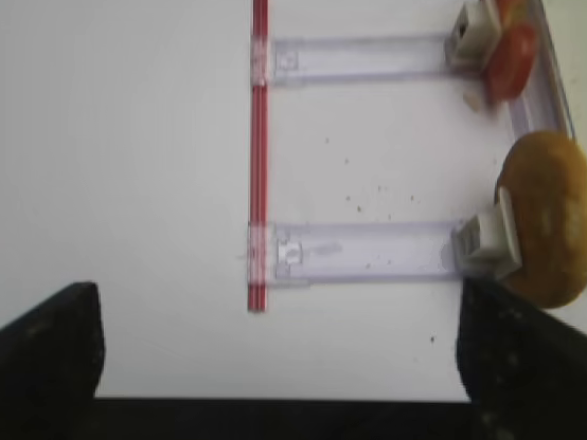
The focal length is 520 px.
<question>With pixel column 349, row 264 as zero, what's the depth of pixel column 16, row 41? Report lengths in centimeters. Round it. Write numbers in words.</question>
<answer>six centimetres</answer>
